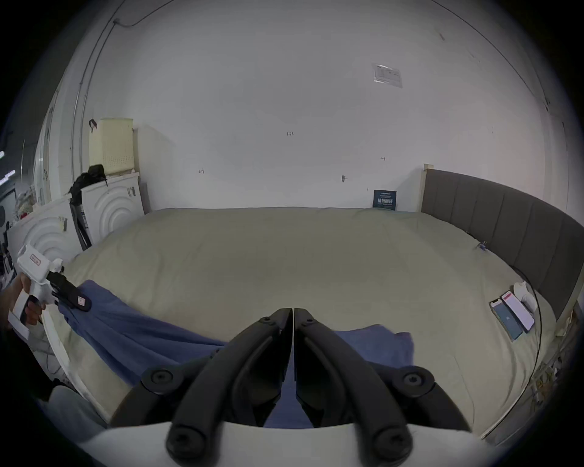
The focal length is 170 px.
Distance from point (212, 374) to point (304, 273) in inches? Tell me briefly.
approx 15 in

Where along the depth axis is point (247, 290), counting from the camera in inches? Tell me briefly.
Maybe 14 in.

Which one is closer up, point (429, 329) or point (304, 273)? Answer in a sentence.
Point (429, 329) is nearer.

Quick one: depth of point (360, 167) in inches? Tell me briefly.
Somewhere near 39 in.

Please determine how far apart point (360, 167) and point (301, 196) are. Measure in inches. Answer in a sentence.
The distance is about 17 in.

